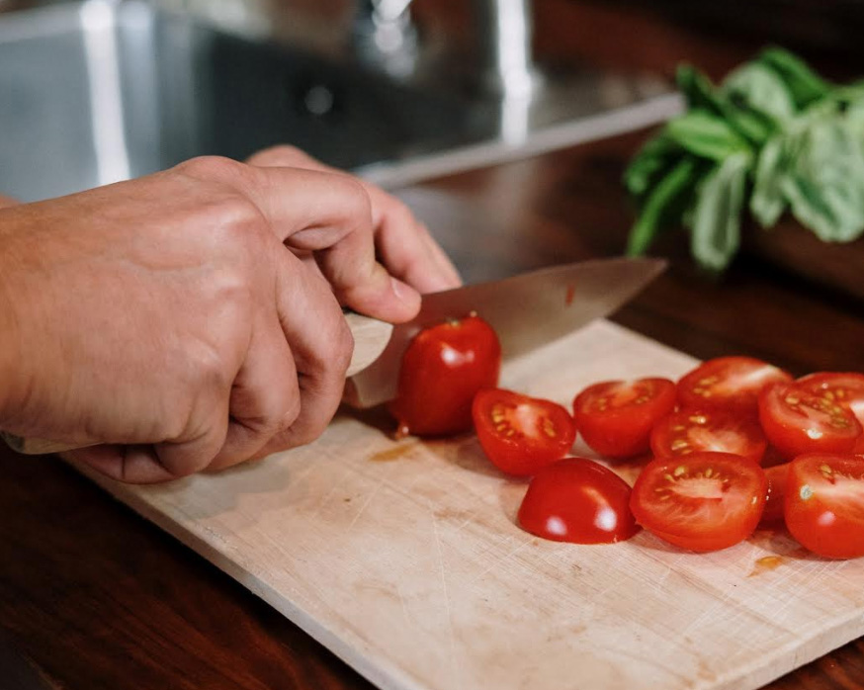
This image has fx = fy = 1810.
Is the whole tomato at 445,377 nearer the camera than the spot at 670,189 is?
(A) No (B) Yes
B
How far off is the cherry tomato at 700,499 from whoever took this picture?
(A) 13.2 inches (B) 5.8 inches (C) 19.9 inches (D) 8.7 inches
C
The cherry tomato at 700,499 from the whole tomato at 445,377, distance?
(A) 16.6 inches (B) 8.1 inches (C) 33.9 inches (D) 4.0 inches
D
